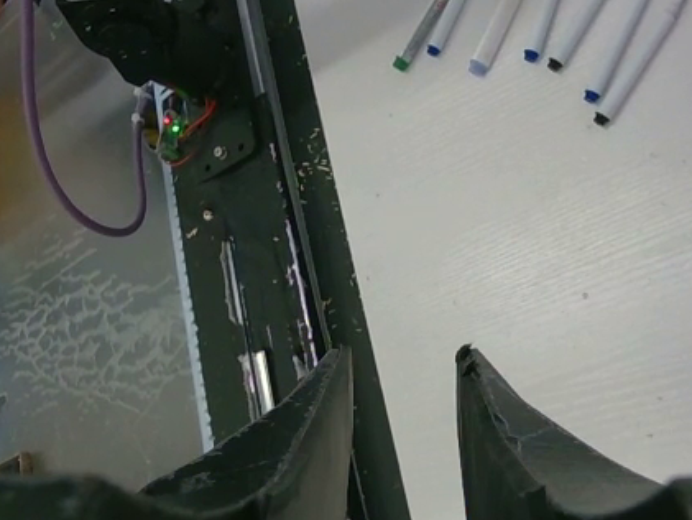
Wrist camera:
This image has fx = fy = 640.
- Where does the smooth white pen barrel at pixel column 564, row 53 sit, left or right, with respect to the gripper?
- right
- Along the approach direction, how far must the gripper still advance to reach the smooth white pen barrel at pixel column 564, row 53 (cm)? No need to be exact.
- 28 centimeters
